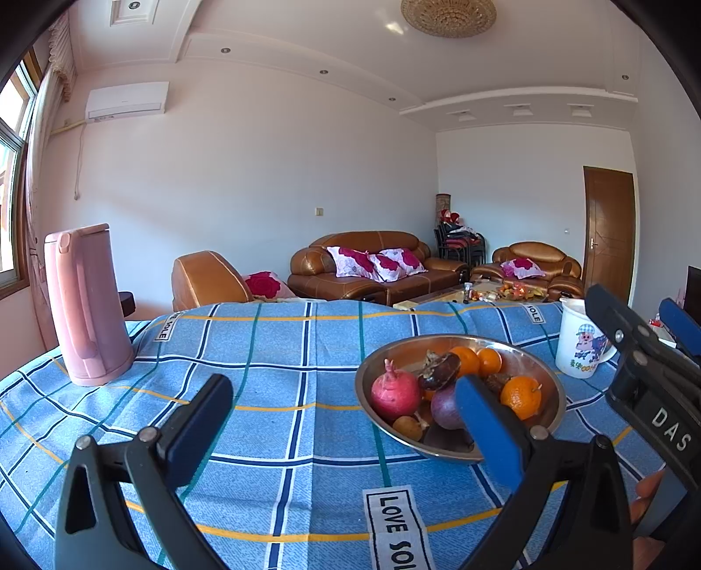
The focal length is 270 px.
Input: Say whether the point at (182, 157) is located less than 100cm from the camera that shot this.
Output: no
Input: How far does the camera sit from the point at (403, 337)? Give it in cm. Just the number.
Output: 37.1
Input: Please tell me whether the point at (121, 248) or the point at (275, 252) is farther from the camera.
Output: point at (275, 252)
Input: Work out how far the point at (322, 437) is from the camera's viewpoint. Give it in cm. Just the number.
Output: 22.3
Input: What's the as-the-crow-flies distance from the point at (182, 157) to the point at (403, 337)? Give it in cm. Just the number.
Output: 252.8
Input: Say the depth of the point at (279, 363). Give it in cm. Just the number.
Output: 35.0
